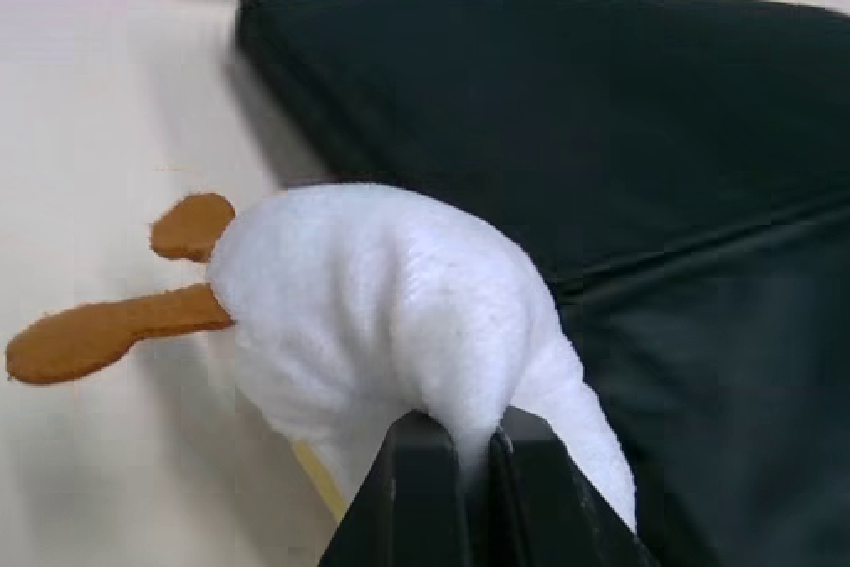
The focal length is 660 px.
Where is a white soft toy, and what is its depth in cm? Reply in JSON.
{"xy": [379, 304], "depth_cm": 9.5}
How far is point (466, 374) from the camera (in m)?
0.084
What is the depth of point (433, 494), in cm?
6.9
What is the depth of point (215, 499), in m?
0.155
